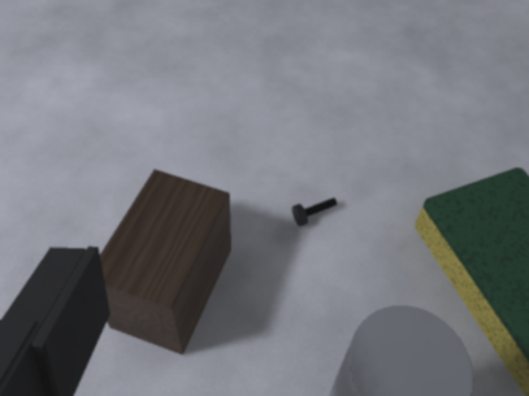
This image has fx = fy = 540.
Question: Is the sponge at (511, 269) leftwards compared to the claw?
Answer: no

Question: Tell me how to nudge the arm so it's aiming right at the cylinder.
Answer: right: 0.021 m, then down: 0.054 m

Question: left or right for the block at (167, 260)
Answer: left

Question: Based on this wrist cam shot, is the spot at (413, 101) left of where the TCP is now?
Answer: no

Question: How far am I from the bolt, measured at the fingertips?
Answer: approx. 0.175 m

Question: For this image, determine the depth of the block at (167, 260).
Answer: approx. 0.220 m

